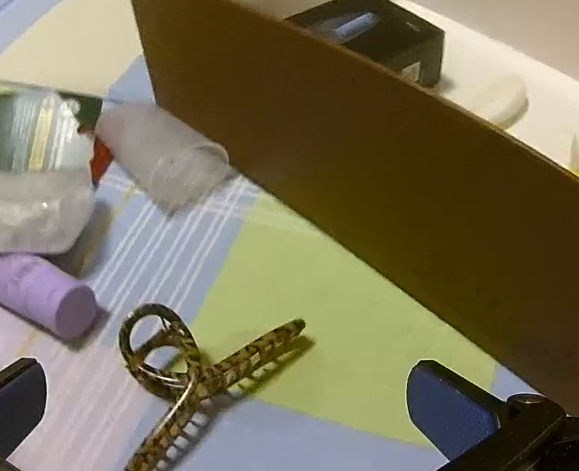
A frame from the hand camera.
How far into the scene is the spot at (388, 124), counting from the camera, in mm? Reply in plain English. The spot at (388, 124) appears at a camera distance of 209 millimetres.
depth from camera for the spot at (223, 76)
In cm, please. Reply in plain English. The spot at (223, 76) has a depth from the camera of 27.2 centimetres.
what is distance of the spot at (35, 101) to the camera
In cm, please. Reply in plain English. From the lens, the spot at (35, 101) is about 33.3 centimetres away.
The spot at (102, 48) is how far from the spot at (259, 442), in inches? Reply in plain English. The estimated distance from the spot at (102, 48) to the spot at (259, 442) is 13.5 inches.
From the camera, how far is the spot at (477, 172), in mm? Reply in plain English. The range from the camera to the spot at (477, 172) is 190 millimetres.
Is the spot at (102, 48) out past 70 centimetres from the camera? no
